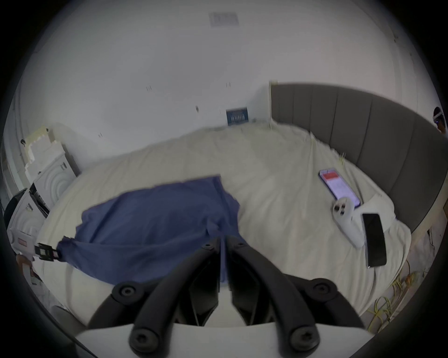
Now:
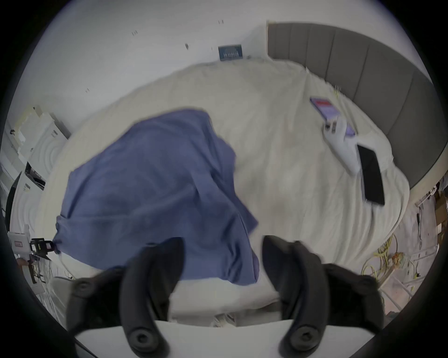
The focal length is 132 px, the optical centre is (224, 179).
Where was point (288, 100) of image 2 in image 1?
[299, 180]
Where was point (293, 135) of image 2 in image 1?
[306, 225]
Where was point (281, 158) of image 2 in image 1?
[296, 251]
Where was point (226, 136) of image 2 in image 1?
[246, 231]
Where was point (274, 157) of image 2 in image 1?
[290, 252]
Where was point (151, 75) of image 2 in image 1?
[163, 134]
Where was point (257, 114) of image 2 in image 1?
[273, 204]
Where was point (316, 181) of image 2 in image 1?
[325, 266]
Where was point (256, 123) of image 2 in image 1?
[273, 215]
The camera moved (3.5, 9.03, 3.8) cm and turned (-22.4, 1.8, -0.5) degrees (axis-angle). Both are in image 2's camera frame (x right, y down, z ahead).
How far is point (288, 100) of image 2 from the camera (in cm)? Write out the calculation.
Same point in image 1: (299, 180)
Lens distortion: too large to triangulate
Estimated depth ≈ 29.9 cm
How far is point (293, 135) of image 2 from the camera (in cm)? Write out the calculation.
Same point in image 1: (306, 225)
Lens distortion: too large to triangulate
Estimated depth ≈ 24.2 cm
